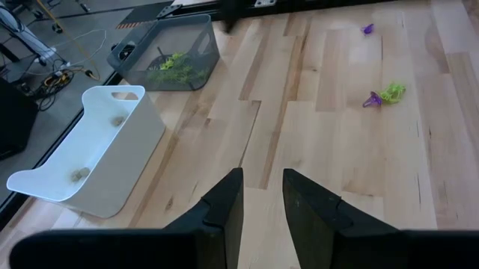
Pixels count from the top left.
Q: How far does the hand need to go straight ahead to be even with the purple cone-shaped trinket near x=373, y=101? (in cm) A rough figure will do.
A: Approx. 24 cm.
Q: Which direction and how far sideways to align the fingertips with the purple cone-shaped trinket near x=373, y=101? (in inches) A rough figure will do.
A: Should be 7 in to the right.
